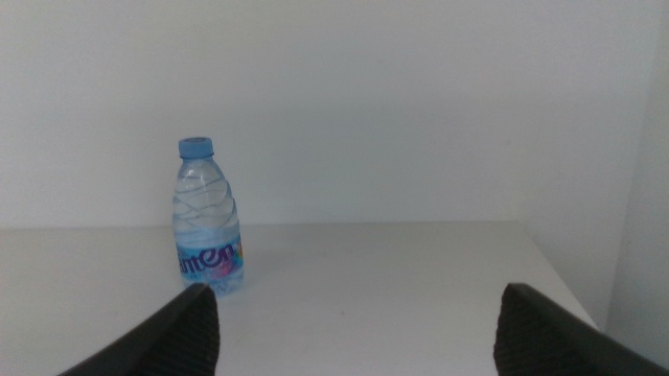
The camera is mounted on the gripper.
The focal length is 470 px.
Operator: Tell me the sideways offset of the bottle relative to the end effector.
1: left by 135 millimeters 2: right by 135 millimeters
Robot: 1: left by 135 millimeters
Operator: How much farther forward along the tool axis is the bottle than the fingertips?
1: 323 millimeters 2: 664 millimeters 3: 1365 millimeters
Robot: 1: 323 millimeters
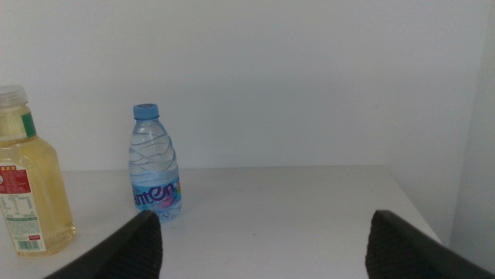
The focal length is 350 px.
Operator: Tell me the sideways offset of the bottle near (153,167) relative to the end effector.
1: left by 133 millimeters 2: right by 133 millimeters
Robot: 1: left by 133 millimeters
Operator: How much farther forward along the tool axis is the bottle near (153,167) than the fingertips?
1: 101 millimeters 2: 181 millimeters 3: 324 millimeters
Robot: 3: 324 millimeters
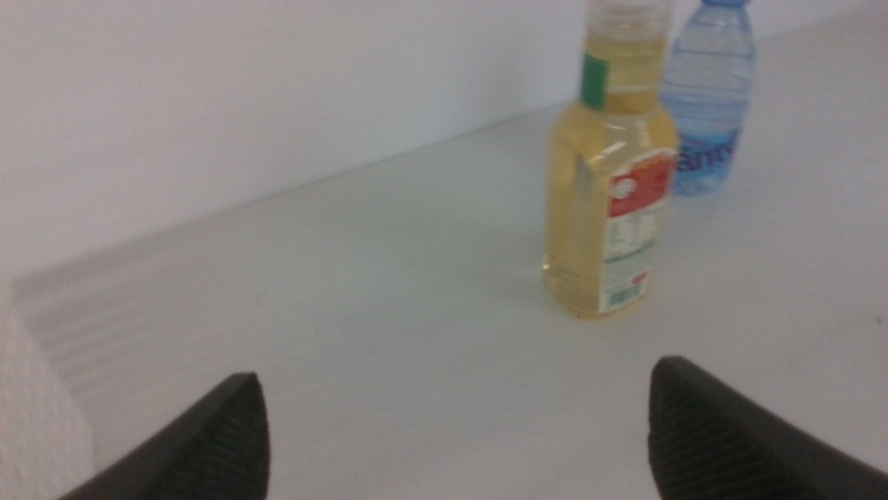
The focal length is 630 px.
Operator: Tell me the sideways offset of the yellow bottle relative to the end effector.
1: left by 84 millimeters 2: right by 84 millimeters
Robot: 2: right by 84 millimeters
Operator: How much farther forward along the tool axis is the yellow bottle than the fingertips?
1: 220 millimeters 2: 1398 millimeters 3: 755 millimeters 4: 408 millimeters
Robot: 1: 220 millimeters
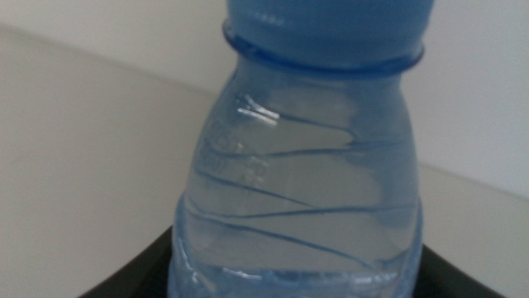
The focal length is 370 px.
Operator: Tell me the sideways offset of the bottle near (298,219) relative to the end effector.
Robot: Right by 13 millimeters
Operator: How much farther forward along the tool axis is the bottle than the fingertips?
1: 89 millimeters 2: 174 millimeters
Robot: 1: 89 millimeters
